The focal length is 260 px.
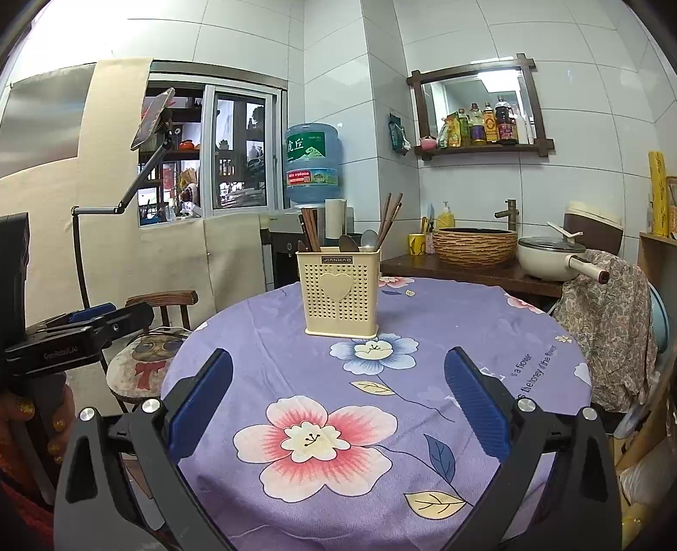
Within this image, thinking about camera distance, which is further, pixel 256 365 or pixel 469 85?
pixel 469 85

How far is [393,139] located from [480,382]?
130.0 centimetres

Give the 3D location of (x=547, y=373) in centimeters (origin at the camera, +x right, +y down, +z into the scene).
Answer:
(30.5, 14.4, 27.7)

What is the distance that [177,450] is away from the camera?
56mm

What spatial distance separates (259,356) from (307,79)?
5.249 feet

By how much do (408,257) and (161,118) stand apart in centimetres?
117.8

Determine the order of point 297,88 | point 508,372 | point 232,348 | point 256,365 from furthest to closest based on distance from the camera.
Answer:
point 297,88
point 232,348
point 256,365
point 508,372

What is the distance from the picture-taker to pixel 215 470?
180 mm

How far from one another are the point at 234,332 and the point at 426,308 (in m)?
0.42

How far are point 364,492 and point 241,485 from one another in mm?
108

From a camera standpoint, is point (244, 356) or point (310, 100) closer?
point (244, 356)

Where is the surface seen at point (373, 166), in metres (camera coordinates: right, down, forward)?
(0.161, -0.504, 1.140)

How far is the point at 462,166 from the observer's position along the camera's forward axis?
47.48 inches

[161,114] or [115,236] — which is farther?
[115,236]

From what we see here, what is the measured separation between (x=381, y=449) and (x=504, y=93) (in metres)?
1.53

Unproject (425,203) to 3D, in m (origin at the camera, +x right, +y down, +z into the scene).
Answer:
(0.496, -0.406, 1.410)

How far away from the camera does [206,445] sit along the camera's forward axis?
0.21 meters

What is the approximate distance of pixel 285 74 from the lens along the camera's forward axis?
1.21m

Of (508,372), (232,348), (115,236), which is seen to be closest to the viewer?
(508,372)

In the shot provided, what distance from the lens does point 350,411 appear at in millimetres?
279

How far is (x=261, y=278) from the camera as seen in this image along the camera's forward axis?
1.32m

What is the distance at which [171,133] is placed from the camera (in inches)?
18.26

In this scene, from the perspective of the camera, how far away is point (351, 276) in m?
0.44
